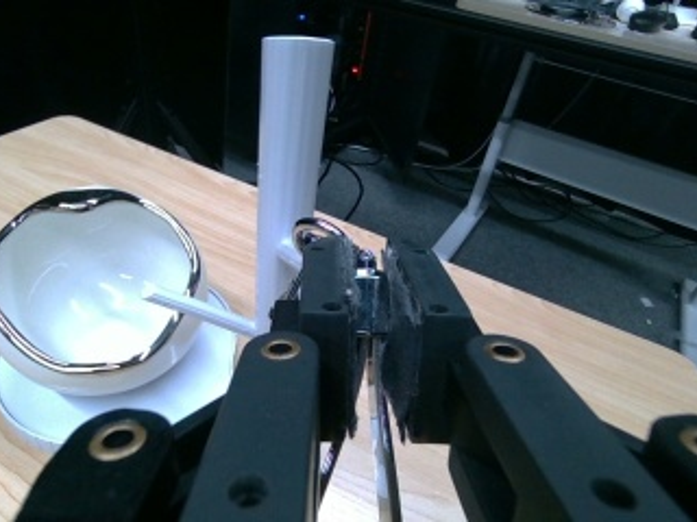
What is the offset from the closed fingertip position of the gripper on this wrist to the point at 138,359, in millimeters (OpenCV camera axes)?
(-125, 51, 155)

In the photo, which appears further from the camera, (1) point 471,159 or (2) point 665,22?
(1) point 471,159

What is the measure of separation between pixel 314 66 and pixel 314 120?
16mm

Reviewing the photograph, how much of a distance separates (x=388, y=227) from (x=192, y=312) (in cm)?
146.5

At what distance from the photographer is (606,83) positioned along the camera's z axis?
157.6cm

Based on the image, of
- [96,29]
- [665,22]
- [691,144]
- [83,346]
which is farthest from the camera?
[691,144]

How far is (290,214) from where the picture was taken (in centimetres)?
16.4

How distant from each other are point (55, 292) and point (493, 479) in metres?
0.33

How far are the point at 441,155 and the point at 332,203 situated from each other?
1.987ft

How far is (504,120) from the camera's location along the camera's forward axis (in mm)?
1497

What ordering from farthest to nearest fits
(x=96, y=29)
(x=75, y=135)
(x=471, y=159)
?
1. (x=471, y=159)
2. (x=96, y=29)
3. (x=75, y=135)

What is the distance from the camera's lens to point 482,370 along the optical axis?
0.222 ft

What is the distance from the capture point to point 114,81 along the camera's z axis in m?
1.30

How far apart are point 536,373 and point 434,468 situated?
278mm

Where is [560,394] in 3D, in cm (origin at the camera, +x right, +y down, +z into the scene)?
(2.8, 1.8, 6.3)

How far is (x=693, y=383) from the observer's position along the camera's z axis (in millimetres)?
407

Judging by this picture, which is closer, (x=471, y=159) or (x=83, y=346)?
(x=83, y=346)

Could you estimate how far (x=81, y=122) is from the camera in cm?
62.7

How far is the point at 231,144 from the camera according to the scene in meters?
1.59

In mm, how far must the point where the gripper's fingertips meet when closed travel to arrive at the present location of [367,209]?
1595

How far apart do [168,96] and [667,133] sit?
5.224ft

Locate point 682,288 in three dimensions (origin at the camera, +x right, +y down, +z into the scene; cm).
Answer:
(105.6, 8.6, 154.2)

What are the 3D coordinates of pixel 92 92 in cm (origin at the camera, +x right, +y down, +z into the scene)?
(-70.0, -46.1, 125.3)

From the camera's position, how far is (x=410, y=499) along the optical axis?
29.8cm

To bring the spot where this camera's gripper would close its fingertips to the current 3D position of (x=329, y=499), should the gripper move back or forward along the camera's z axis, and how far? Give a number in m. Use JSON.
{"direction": "forward", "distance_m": 0.178}

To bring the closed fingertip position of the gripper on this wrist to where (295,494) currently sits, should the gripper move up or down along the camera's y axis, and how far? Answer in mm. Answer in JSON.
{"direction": "down", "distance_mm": 17}
